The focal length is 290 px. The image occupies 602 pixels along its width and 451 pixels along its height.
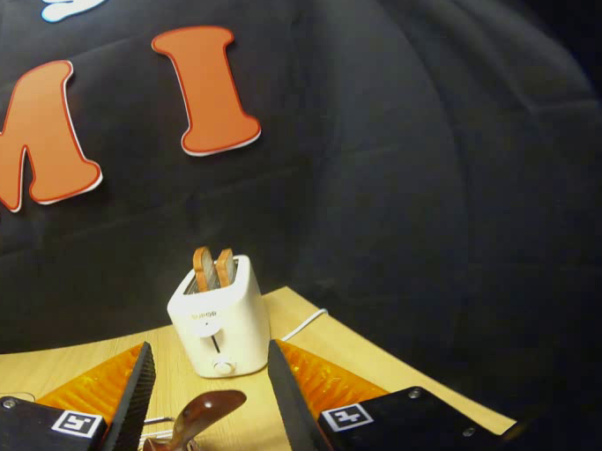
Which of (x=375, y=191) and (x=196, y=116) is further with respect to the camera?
(x=375, y=191)

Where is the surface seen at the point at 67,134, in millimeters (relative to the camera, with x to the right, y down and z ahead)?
(-407, -197, 355)

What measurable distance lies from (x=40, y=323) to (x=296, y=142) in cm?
77.1

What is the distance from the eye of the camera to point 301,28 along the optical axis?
1.642 ft

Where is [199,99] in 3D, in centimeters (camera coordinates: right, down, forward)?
(-17.2, -26.9, 45.5)

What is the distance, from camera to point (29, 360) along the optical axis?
1.245 feet

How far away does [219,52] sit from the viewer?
444 mm

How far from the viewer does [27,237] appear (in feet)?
1.170

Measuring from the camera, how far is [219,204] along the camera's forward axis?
546 mm

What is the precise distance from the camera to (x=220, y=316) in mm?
376

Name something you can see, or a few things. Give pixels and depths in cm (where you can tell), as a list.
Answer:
- white toaster (219, 319): 37.6 cm
- wooden spoon (192, 425)

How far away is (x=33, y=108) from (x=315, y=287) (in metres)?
0.788

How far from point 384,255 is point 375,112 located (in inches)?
15.38

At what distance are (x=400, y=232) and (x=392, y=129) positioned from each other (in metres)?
0.276

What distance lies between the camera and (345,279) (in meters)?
0.712

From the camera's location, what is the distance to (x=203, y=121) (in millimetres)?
469

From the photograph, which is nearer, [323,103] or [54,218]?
[54,218]
